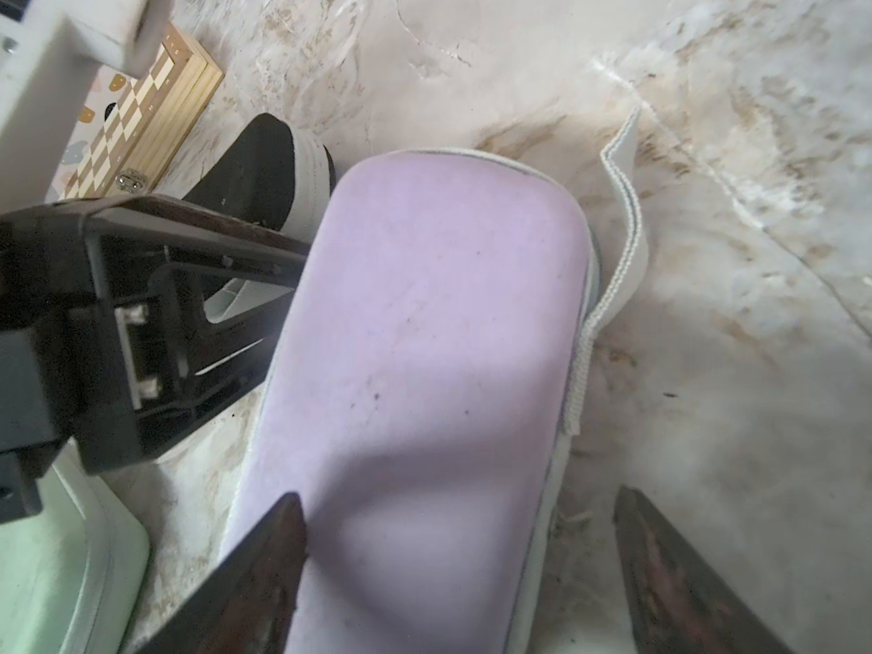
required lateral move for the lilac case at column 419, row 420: Left
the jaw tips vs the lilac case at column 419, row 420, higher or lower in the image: Lower
